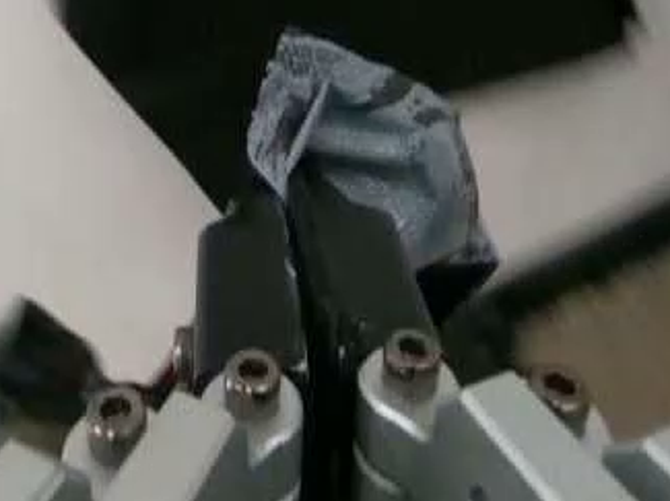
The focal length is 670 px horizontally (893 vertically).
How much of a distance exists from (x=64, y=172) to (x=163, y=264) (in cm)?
12.3

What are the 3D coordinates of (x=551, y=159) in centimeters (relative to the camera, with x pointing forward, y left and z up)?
(58.9, -17.3, 5.7)

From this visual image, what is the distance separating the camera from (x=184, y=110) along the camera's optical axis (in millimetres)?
493

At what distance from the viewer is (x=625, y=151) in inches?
23.09

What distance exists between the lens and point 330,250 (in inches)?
4.36

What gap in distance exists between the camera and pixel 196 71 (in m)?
0.48

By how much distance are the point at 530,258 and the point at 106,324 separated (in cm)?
42.9

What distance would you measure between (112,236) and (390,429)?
1.935 ft

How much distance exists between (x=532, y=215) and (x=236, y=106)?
0.913ft

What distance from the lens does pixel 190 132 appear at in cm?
50.3

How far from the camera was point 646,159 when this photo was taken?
0.59 meters

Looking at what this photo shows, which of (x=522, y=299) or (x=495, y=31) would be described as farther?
(x=522, y=299)

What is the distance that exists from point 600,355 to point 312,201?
0.52 metres

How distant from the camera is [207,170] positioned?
0.52 m

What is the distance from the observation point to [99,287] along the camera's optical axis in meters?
0.68

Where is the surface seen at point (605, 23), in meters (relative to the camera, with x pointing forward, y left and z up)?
(0.479, -0.177, 0.114)

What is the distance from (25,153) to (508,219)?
43.4 centimetres

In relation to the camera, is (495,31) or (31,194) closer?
(495,31)

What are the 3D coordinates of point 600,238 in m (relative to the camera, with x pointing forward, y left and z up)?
(0.624, -0.222, 0.010)

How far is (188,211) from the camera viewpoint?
61.5 centimetres
